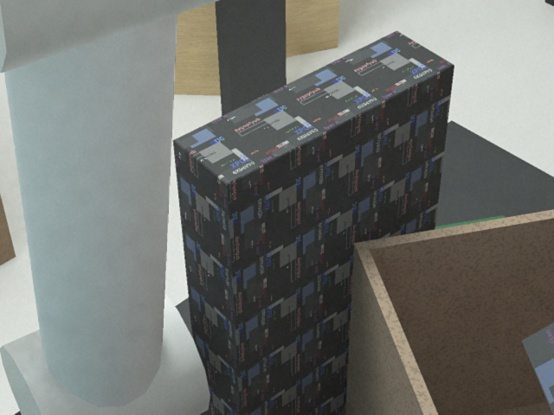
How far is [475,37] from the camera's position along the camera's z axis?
245.3 cm

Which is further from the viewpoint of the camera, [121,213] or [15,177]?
[15,177]

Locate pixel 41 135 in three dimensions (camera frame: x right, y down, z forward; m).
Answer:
(-0.110, -0.034, 0.496)

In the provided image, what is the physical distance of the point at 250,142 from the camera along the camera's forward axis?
0.67 metres

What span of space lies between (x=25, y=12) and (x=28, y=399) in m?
0.40

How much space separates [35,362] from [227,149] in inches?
7.74

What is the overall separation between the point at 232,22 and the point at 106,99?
1.58m

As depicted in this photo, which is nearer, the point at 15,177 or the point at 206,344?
the point at 206,344

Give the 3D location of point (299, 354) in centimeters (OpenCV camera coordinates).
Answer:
(1.7, 11.0, 79.8)

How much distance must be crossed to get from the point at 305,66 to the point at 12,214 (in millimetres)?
743

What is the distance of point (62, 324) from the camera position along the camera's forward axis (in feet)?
2.07

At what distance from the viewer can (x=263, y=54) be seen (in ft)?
7.02

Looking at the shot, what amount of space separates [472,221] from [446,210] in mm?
62

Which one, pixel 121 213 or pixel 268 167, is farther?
pixel 268 167

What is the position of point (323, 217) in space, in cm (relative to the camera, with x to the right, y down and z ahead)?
(3.1, 0.7, 72.2)

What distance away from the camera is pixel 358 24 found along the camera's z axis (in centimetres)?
250.0

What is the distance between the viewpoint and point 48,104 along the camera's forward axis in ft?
1.56

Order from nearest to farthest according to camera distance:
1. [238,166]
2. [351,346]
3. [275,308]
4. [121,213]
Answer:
[121,213]
[238,166]
[275,308]
[351,346]

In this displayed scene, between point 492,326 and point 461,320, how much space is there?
0.03 meters

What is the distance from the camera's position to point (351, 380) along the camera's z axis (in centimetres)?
81.1

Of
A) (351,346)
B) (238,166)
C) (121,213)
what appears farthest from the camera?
(351,346)

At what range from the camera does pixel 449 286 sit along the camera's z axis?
2.521ft

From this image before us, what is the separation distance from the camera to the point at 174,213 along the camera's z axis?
6.626 ft
